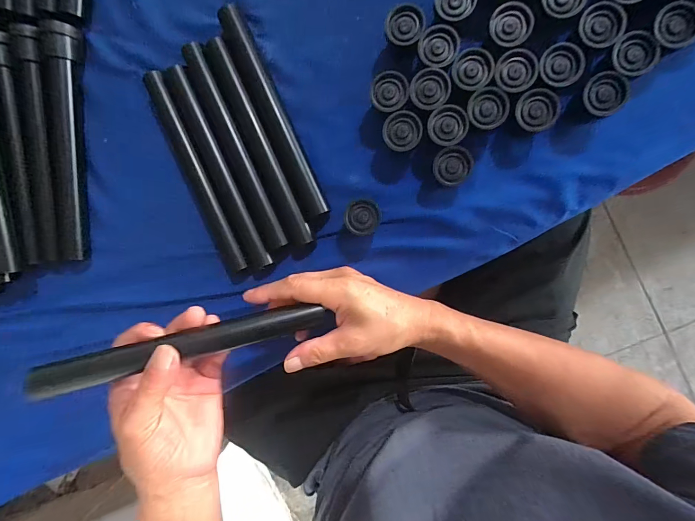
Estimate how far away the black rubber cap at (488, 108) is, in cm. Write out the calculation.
Opposite edges: (489, 86), (489, 130)
Real size ≈ 4.0 cm
Size in pixels = 130 − 86 = 44 px
Focal length ≈ 340 px
Depth = focal length × real size / size in pixels = 340 × 4.0 / 44 = 30.9 cm
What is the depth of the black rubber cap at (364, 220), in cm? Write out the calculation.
Opposite edges: (343, 218), (380, 218)
Real size ≈ 3.7 cm
Size in pixels = 380 − 343 = 37 px
Depth = focal length × real size / size in pixels = 340 × 3.7 / 37 = 34.0 cm
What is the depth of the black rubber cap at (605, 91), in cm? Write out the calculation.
Opposite edges: (582, 93), (628, 93)
Real size ≈ 3.9 cm
Size in pixels = 628 − 582 = 46 px
Depth = focal length × real size / size in pixels = 340 × 3.9 / 46 = 28.8 cm
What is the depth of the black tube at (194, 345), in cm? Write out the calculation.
Opposite edges: (24, 386), (326, 309)
Real size ≈ 26.9 cm
Size in pixels = √((326 − 24)² + (386 − 309)²) = 312 px
Depth = focal length × real size / size in pixels = 340 × 26.9 / 312 = 29.3 cm
